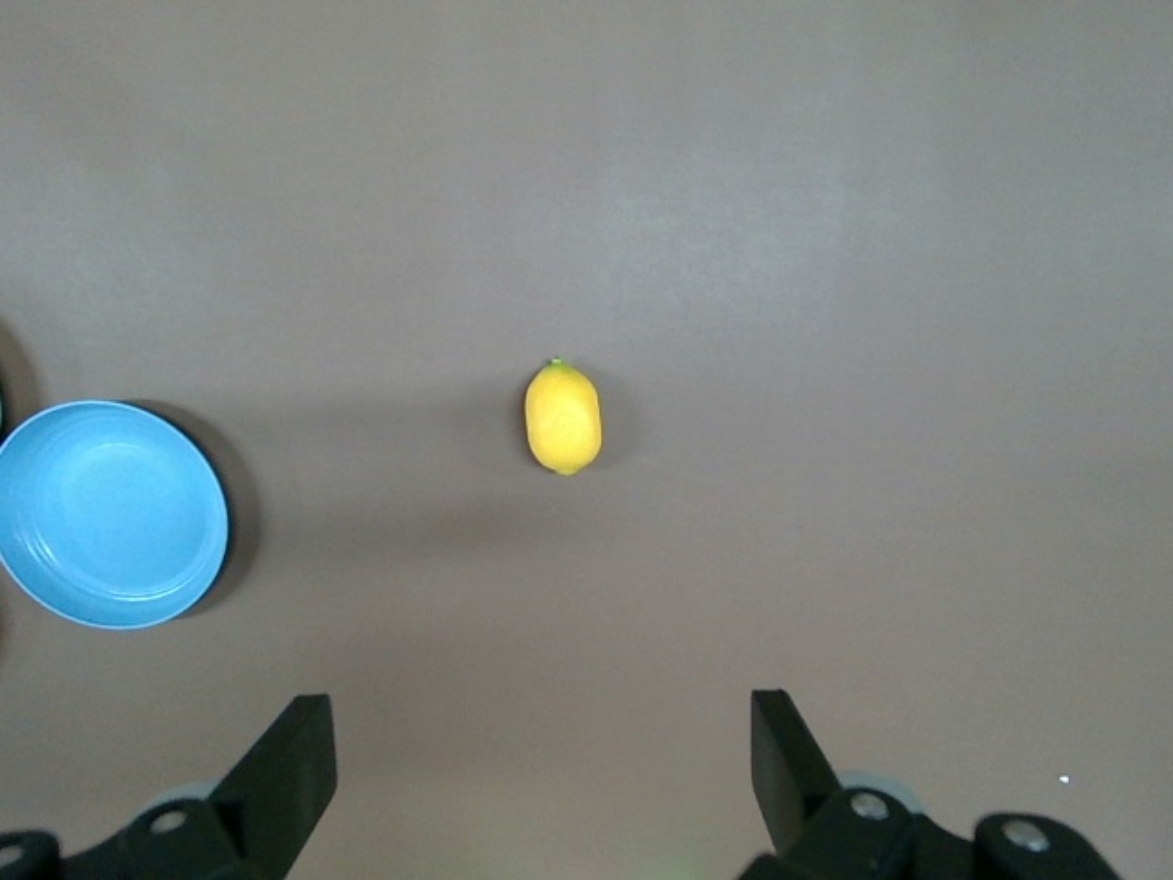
Quick one: is the lemon under 10 cm wide? Return a boolean.
True
please estimate depth for the blue plate
59.6 cm.
How much does the lemon measure along its longest side?
8.9 cm.
How far is the lemon @ 563,422 from the blue plate @ 112,499?
39.4 cm.
